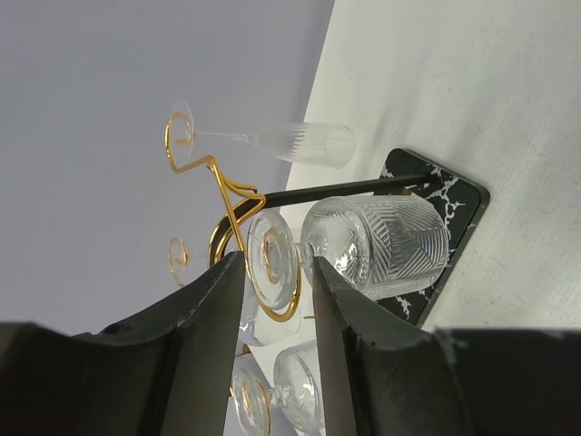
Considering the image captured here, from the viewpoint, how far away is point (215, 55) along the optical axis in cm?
52.6

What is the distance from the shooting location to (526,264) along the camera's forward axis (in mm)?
347

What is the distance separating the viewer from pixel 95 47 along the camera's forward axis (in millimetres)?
447

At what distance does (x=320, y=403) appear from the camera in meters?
0.275

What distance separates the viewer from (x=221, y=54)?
1.737 ft

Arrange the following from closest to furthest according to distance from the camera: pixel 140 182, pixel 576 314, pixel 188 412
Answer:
pixel 188 412, pixel 576 314, pixel 140 182

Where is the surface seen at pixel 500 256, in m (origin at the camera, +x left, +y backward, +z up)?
(-0.221, -0.368, -0.036)

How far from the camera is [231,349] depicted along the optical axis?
0.408 feet

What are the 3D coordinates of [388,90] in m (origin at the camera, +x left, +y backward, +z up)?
(-0.136, -0.480, 0.178)

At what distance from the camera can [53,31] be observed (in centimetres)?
41.8

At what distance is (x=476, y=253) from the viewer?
1.278 ft

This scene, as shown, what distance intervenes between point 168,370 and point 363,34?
55.3cm

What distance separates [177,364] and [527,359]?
5.9 cm

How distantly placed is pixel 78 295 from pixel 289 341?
0.400 m

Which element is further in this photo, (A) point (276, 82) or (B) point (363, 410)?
(A) point (276, 82)

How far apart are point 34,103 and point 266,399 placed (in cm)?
45.0

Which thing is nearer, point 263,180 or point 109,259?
point 109,259

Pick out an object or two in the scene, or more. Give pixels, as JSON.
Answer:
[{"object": "wine glass rack", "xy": [451, 202]}]
